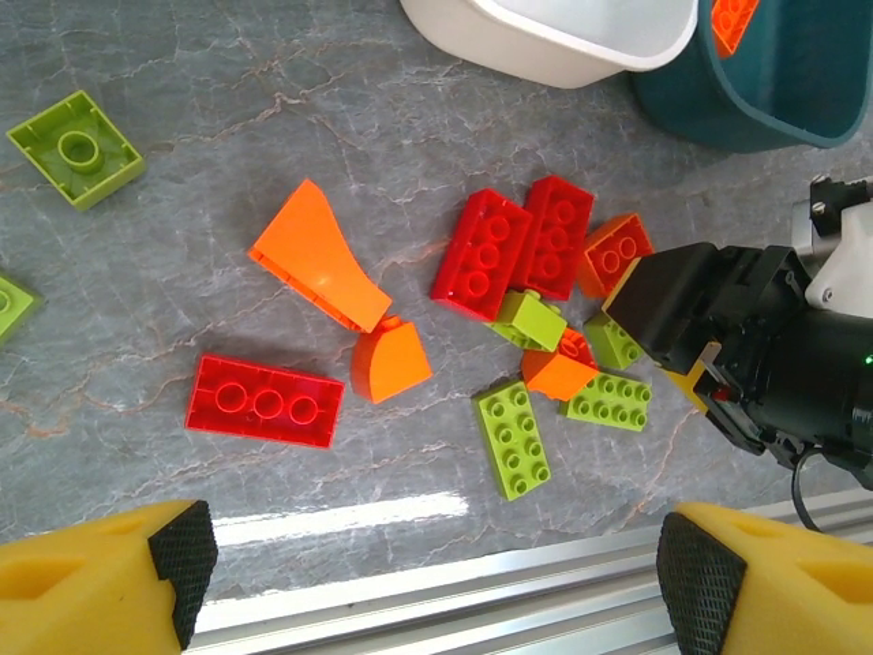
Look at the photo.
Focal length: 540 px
Suppose wrapping paper unrolled sideways across the frame reached the long green brick located at (514,437) first and the orange slope second. Which edge, right or left, did it start at?
Right.
With a depth crop keeping only points farther than some threshold, which of the square green brick located at (77,149) or the long green brick located at (514,437) could be kept while the other is removed?
The long green brick.
If this photo were rotated 90 degrees clockwise, would the square green brick located at (77,149) end up above or below the orange slope?
Above.
If they were matching objects, which would take up more pixels in this wrist-camera shot, the long green brick located at (514,437) or the square green brick located at (77,149)?
The square green brick.
With left and right reversed by mistake, which of the flat red brick located at (262,401) or the long green brick located at (514,437) would be picked as 'the one on the right'?
The flat red brick.
Which direction, left or right from the camera's perspective, does the square green brick located at (77,149) travel if someone pushes it directly away from the flat red brick located at (262,401)?
Left.
